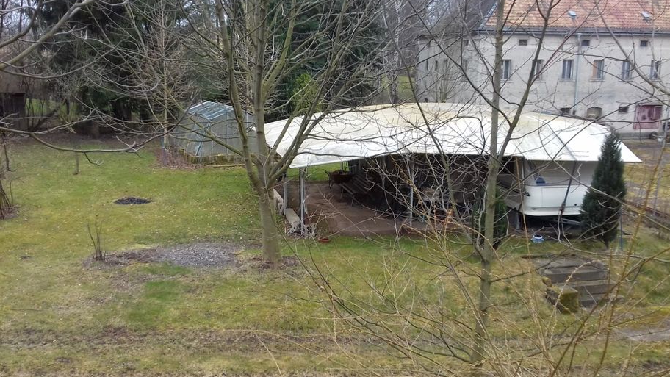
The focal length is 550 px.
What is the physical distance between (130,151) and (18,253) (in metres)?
8.56

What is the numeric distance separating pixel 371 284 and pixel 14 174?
57.4 ft

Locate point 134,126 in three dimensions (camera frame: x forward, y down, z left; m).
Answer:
(26.60, -3.00, 9.74)

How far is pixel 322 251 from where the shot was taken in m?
10.8

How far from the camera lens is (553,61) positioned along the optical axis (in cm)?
475

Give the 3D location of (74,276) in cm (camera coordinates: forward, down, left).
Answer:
(968, 156, 462)

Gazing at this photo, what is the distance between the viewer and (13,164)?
1930 cm

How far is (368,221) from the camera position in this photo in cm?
1348

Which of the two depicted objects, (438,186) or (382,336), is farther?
(438,186)

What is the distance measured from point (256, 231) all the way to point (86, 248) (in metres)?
3.66

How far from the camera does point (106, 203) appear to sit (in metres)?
14.8

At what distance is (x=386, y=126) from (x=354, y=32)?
4138 mm

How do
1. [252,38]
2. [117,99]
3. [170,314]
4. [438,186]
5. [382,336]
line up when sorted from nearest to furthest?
[382,336] < [438,186] < [170,314] < [252,38] < [117,99]

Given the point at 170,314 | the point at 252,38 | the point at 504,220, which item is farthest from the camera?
the point at 504,220

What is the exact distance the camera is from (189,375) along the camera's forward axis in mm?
6608

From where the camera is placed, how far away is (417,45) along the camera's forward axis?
785 centimetres

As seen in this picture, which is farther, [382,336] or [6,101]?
[6,101]

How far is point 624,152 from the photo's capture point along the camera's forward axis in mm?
12670

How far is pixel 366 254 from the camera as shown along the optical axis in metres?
10.9

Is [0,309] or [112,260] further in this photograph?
[112,260]

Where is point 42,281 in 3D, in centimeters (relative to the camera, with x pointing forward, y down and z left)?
(947, 161, 508)

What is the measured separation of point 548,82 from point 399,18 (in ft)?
59.6

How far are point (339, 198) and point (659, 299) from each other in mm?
8411
